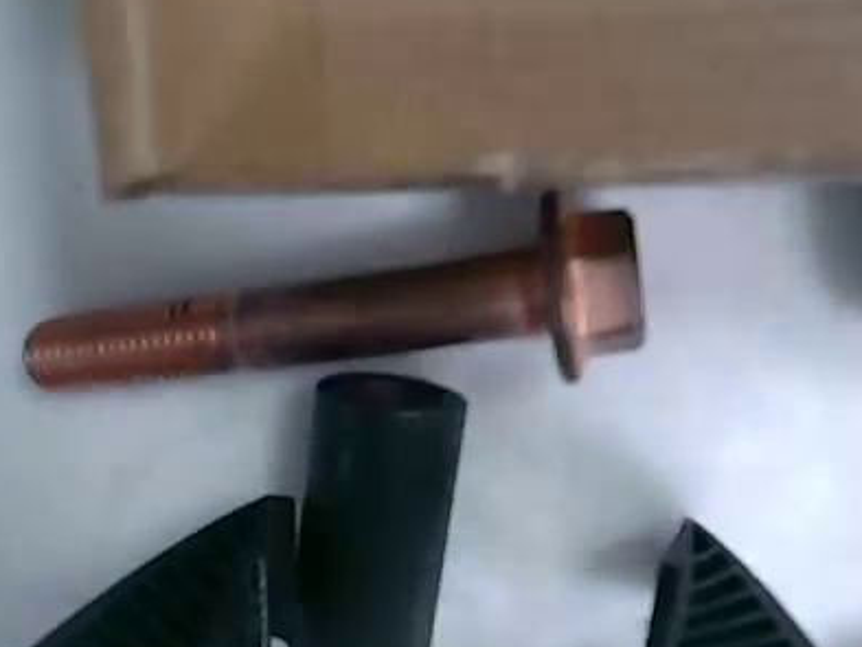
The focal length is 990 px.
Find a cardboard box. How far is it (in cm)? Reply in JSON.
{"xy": [558, 20], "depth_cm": 11.0}
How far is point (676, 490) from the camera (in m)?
0.122
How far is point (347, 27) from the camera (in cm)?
11.4
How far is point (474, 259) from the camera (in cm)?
11.3
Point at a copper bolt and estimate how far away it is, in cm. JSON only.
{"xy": [338, 316], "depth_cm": 11.4}
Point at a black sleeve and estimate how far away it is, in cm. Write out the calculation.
Position in the image: (382, 527)
Opposite edges: (298, 518), (445, 543)
Span in pixels = √((445 - 298)² + (543 - 518)²) = 149 px
Real span ≈ 1.9 cm
Depth = focal length × real span / span in pixels = 990 × 1.9 / 149 = 12.6 cm
